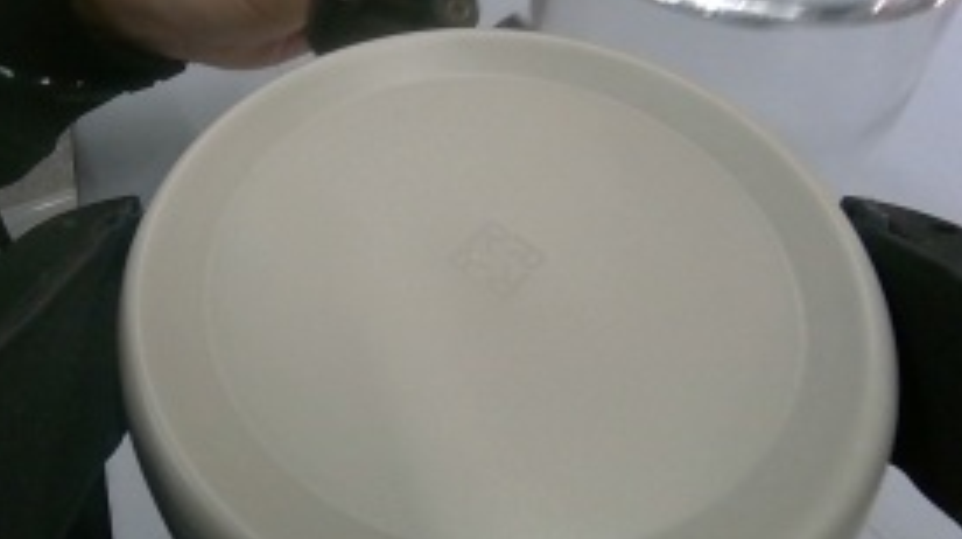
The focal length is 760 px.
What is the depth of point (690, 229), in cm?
8.2
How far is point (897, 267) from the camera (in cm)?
7.9
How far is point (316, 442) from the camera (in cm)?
6.6
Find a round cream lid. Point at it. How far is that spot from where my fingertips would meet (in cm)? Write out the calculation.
Where the fingertips would meet: pixel (475, 232), depth ≈ 11.2 cm
Round cream lid: pixel (508, 323), depth ≈ 7.4 cm
Ahead = object depth − fingertip depth = 7.4 − 11.2 = -3.8 cm
Right of the fingertips ≈ 0.0 cm
Down from the fingertips ≈ 0.7 cm
Distance = √(ahead² + right² + down²) = √((-3.8)² + 0.0² + 0.7²) = 3.9 cm
